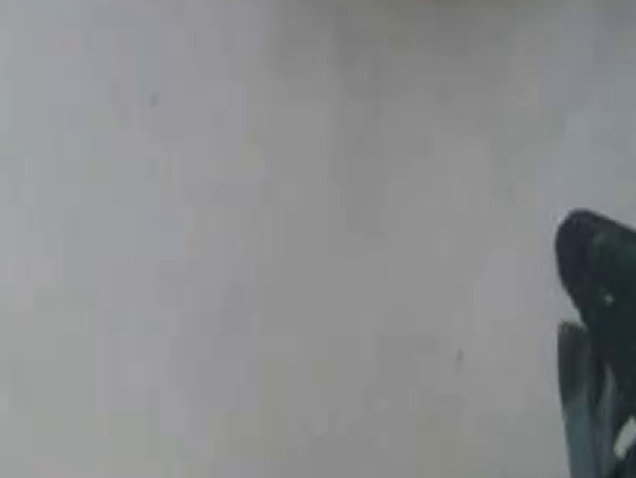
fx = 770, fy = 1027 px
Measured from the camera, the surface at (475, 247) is 53.4 centimetres away.
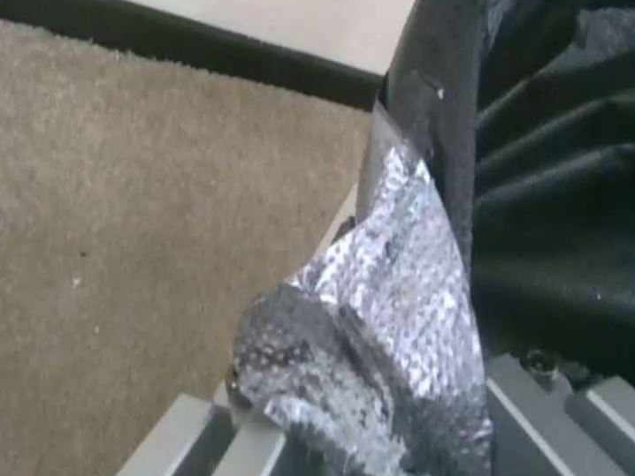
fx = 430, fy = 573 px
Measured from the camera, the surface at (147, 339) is 43.6 centimetres away.
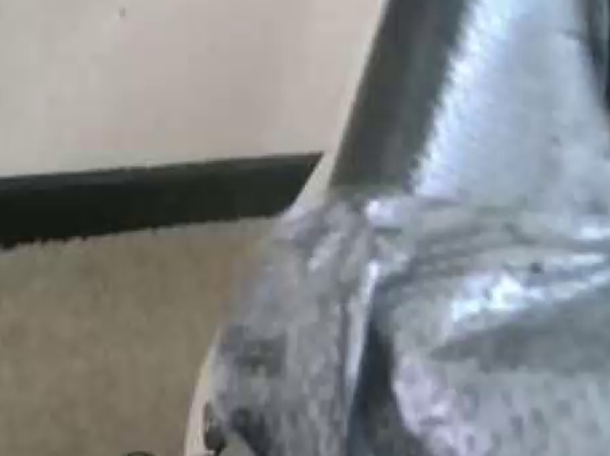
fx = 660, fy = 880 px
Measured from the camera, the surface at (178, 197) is 58.2 centimetres away.
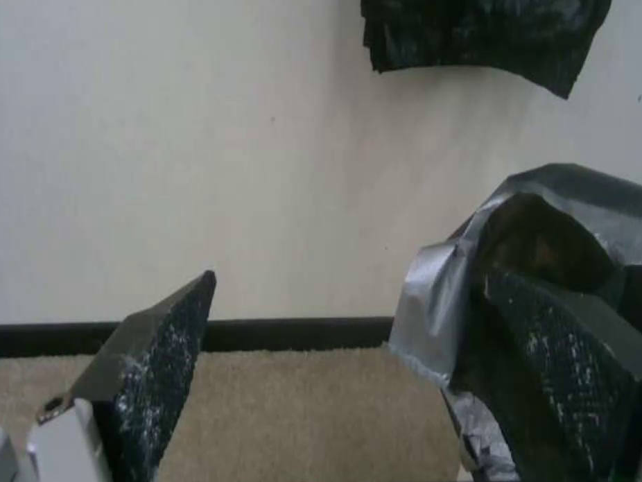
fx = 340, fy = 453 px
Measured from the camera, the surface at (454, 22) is 41.1 centimetres away.
